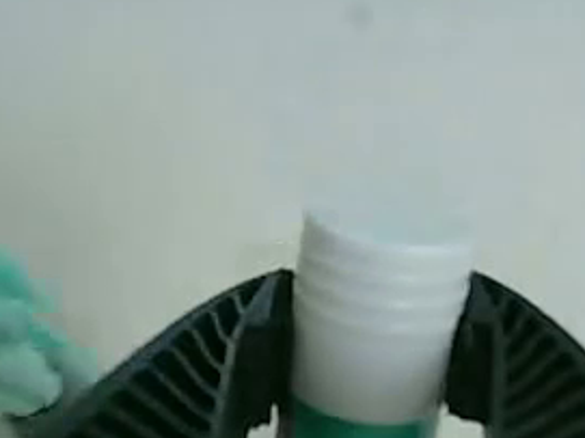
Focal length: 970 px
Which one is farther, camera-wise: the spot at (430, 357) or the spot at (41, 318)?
The spot at (41, 318)
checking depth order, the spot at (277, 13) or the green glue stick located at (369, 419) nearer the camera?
The green glue stick located at (369, 419)
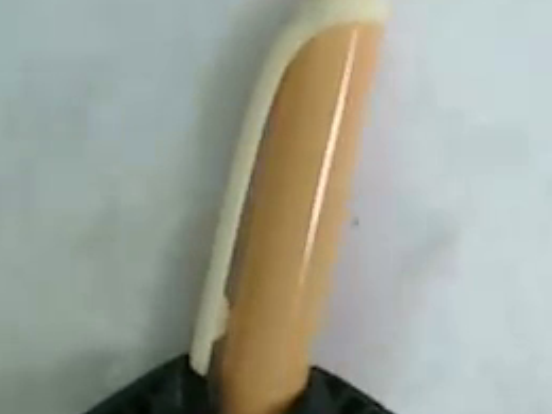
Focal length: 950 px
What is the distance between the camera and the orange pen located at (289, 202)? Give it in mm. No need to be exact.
128 mm
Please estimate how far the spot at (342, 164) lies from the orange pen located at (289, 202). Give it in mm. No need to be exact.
9 mm
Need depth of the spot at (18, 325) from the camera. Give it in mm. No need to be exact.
130 mm
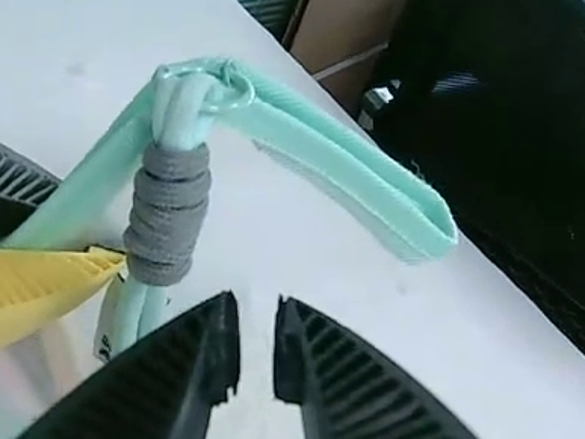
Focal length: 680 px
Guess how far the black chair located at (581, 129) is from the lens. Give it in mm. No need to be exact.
596 mm
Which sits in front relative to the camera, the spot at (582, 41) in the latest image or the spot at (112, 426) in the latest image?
The spot at (112, 426) in the latest image
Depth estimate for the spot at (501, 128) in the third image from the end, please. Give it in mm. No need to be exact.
409 mm
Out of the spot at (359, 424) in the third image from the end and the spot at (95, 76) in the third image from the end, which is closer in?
The spot at (359, 424) in the third image from the end
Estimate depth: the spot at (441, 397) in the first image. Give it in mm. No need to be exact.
131 mm
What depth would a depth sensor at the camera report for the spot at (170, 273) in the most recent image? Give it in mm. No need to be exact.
163 mm
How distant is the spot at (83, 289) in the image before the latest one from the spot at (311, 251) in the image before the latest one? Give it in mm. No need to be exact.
32 mm
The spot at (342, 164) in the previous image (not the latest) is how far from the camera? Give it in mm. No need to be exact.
129 mm
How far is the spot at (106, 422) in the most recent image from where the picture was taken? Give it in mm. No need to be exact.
98 mm
